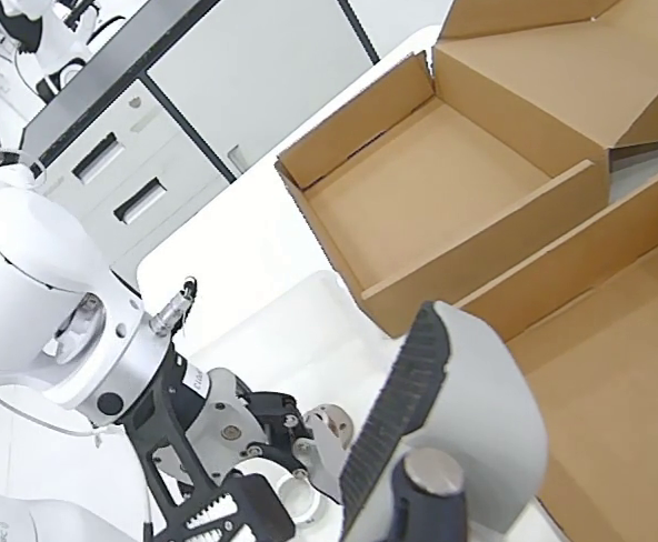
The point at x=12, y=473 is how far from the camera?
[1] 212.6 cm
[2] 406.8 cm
1
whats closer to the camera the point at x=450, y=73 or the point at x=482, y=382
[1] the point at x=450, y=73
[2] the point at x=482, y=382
2
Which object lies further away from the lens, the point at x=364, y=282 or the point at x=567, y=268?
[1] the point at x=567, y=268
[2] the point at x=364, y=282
2
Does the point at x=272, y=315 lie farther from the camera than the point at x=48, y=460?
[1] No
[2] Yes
1
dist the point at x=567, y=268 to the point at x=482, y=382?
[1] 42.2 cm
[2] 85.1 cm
1
